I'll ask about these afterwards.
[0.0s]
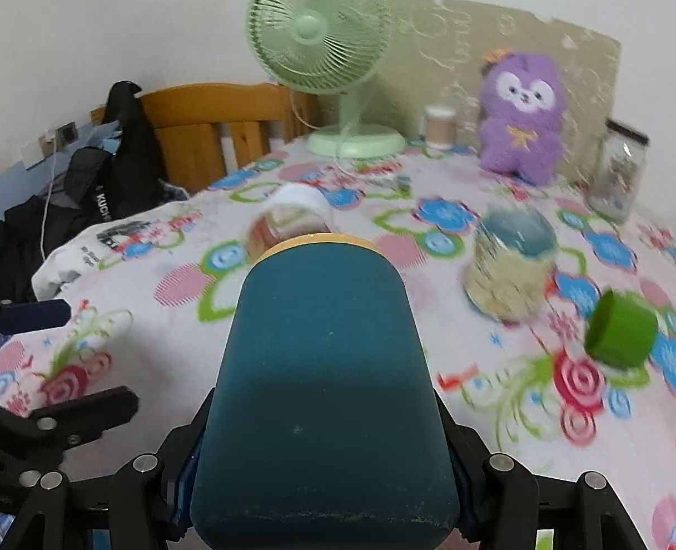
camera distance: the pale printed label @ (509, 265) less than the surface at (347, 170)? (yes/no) yes
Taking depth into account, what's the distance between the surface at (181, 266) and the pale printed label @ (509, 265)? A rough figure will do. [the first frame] around 29 cm
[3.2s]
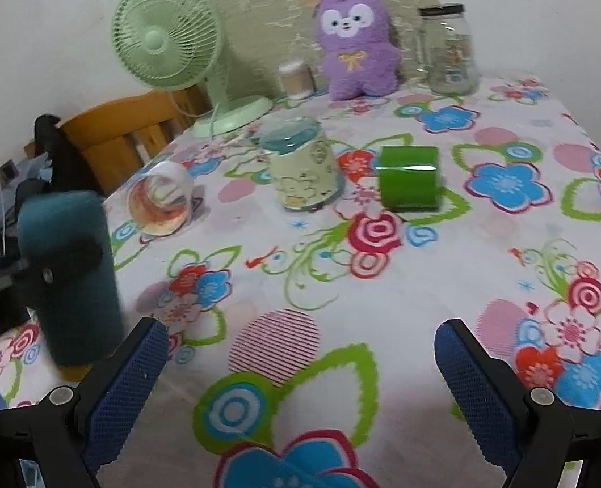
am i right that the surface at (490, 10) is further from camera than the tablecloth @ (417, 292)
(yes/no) yes
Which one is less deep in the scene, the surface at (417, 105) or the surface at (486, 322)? the surface at (486, 322)
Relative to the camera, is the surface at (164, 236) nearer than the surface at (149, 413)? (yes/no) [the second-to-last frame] no
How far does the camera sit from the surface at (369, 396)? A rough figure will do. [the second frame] around 17 cm
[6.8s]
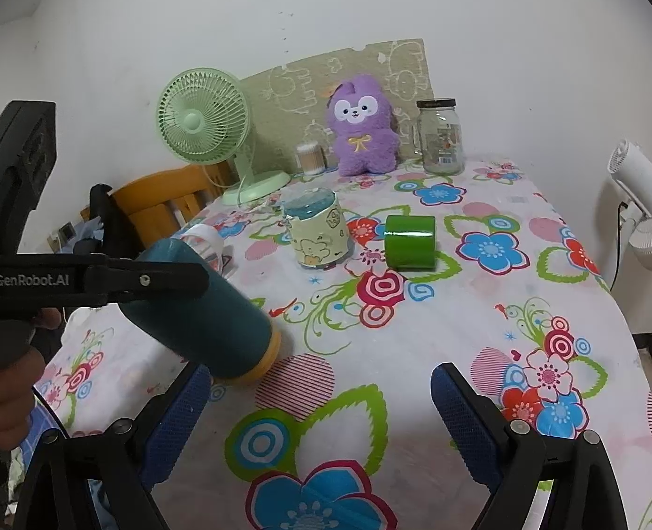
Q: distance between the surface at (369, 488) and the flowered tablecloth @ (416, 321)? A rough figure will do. around 13 cm
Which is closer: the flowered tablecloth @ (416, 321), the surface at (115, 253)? the flowered tablecloth @ (416, 321)
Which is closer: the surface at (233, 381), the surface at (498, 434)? the surface at (498, 434)
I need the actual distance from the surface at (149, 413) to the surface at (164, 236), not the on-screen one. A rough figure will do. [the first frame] around 24 cm
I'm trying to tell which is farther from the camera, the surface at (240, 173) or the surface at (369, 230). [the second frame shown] the surface at (240, 173)
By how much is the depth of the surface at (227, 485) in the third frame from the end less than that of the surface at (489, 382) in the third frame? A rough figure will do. 10 cm
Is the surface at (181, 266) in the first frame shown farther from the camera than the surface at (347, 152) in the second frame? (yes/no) no
